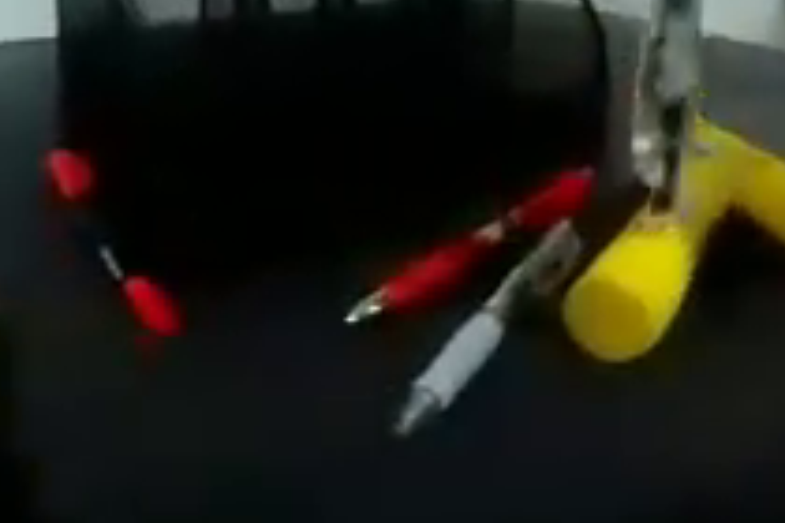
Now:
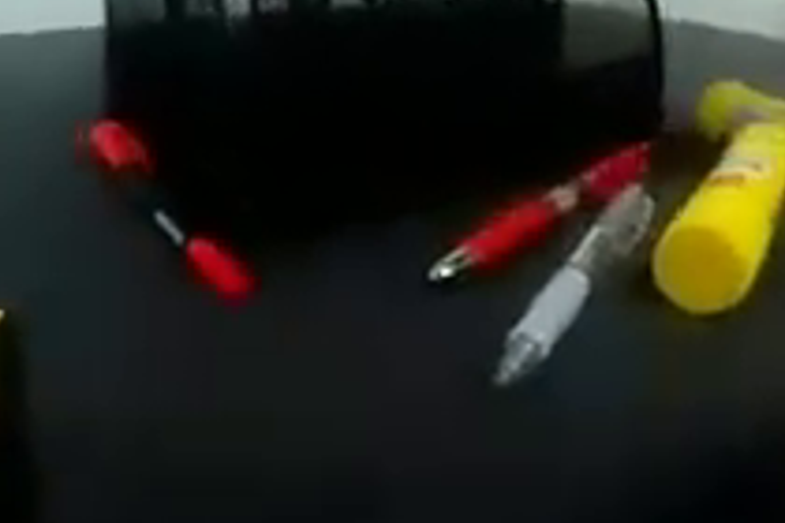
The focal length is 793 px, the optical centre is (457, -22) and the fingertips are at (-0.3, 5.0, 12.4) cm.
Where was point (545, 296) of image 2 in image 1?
[454, 344]
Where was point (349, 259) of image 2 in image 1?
[281, 295]
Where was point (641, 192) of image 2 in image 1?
[568, 229]
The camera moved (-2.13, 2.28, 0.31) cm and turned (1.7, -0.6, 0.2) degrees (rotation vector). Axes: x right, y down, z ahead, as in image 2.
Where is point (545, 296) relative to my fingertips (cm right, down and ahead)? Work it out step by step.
Match in image 1: (454, 344)
Lens distortion: too large to triangulate
Estimated depth ≈ 19.5 cm
Right of the camera ≈ 2.3 cm
Down from the camera ≈ 8.3 cm
Offset = (right, down, depth) − fingertips = (2.3, 8.3, 19.5) − (-0.3, 5.0, 12.4) = (2.6, 3.3, 7.1) cm
If I closed now, would that point be between the fingertips? no
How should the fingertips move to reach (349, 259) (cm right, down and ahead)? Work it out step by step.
Match in image 1: (281, 295)
Lens distortion: too large to triangulate
Estimated depth ≈ 22.8 cm
Right of the camera ≈ -3.3 cm
Down from the camera ≈ 8.5 cm
Offset = (right, down, depth) − fingertips = (-3.3, 8.5, 22.8) − (-0.3, 5.0, 12.4) = (-3.0, 3.5, 10.4) cm
If I closed now, would that point be between the fingertips? no
